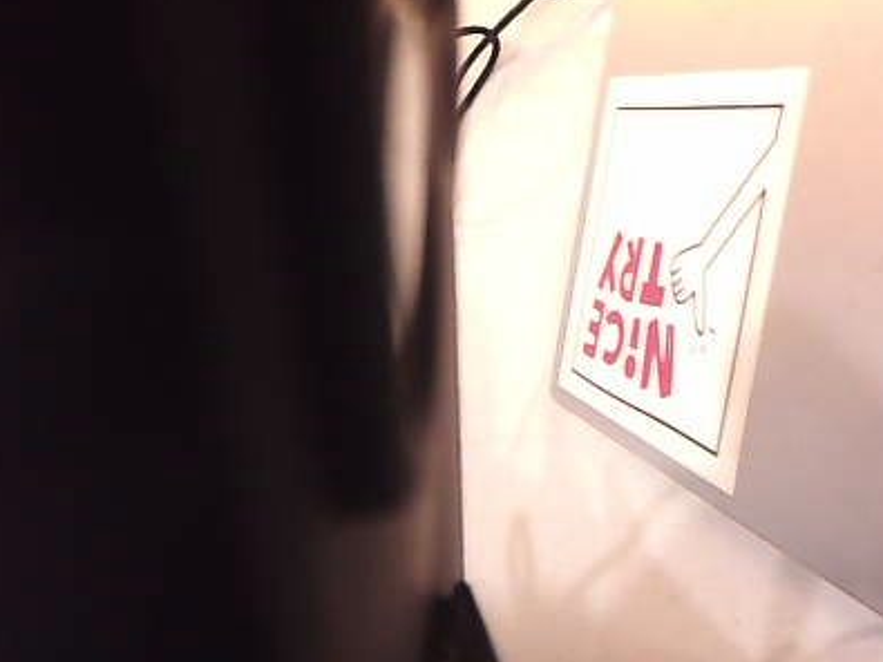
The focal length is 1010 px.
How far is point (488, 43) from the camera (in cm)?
44.6
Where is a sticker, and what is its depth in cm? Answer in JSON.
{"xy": [696, 148], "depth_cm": 24.5}
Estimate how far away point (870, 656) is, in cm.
20.1
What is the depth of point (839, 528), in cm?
18.3
